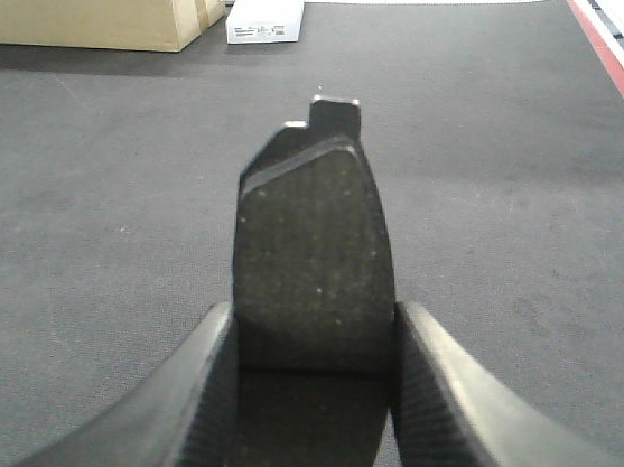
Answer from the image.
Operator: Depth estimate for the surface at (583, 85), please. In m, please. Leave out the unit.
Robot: 0.836
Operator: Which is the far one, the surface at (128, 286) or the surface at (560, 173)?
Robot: surface at (560, 173)
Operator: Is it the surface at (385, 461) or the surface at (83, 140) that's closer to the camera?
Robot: surface at (385, 461)
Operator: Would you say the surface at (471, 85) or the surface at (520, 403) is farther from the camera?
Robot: surface at (471, 85)
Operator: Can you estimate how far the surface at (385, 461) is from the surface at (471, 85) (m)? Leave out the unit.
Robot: 0.645
